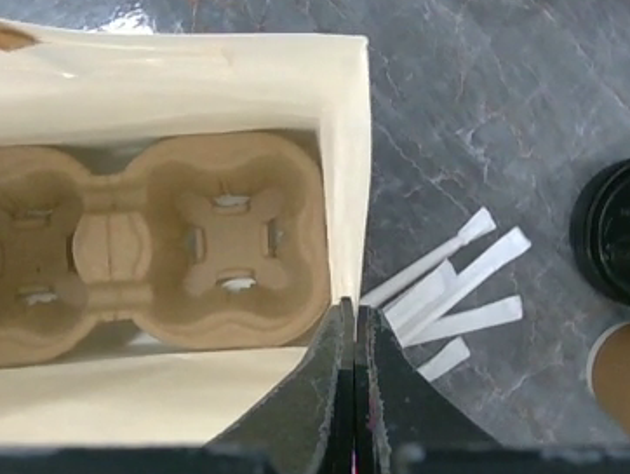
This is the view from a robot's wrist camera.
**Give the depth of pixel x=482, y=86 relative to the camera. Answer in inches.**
15.7 in

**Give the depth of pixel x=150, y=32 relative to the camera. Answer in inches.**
15.1 in

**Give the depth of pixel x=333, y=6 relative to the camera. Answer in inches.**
15.4 in

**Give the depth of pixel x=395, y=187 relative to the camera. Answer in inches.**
15.8 in

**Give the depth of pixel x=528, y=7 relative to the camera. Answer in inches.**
15.7 in

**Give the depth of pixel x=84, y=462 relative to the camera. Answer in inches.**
1.4 in

